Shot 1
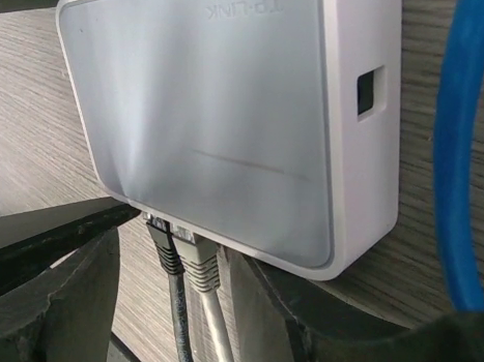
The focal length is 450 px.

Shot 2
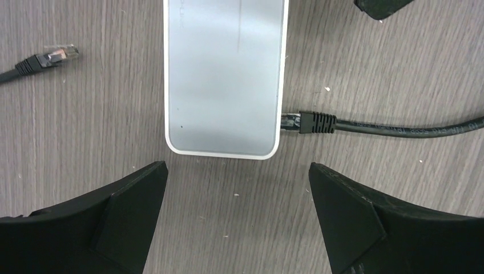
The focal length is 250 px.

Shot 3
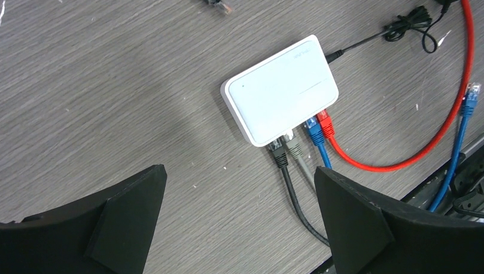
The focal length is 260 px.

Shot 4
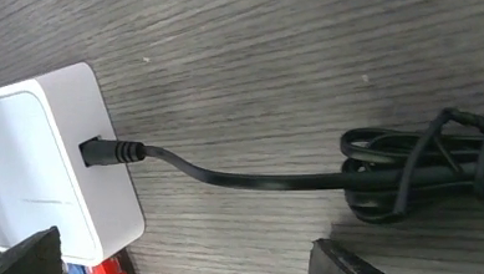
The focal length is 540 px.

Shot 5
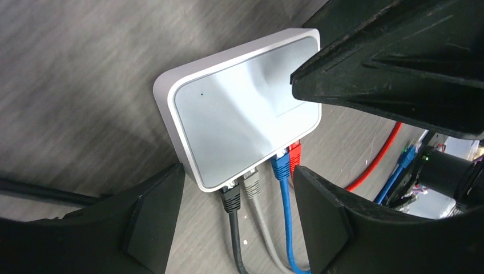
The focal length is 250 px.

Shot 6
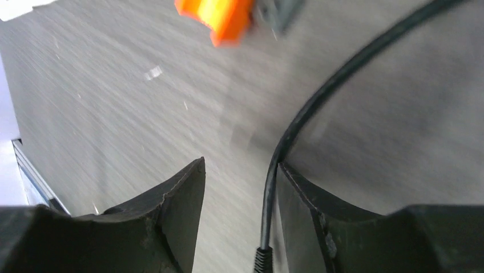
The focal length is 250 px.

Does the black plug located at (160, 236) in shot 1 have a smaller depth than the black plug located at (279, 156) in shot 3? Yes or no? Yes
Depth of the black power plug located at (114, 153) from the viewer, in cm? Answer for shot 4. 16.7
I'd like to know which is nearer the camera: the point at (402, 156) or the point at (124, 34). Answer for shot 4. point at (402, 156)
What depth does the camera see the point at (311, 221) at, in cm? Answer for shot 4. 15.2
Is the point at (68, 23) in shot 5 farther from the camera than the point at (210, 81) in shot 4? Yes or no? No
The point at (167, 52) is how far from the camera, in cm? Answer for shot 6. 18.4
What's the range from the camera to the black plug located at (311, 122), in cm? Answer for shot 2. 14.8
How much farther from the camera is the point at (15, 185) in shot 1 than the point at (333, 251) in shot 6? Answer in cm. 27.1
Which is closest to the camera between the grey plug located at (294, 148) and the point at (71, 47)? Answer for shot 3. point at (71, 47)
